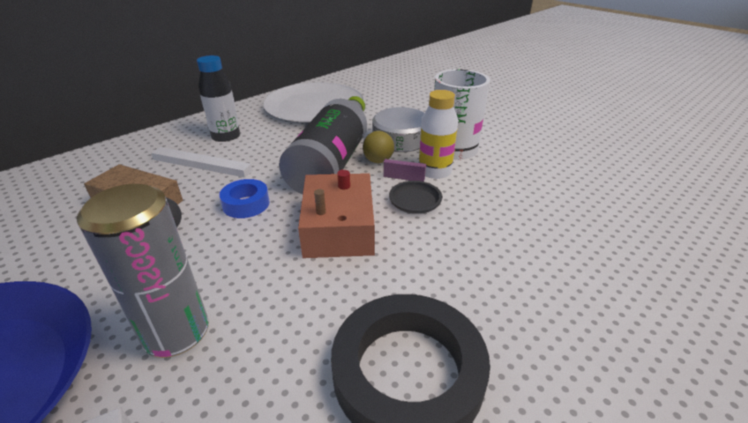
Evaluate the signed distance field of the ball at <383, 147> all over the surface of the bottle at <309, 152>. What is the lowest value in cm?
0.6
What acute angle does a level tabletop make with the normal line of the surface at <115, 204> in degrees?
90
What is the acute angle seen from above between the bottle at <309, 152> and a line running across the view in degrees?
75
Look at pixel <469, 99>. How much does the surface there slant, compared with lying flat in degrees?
90
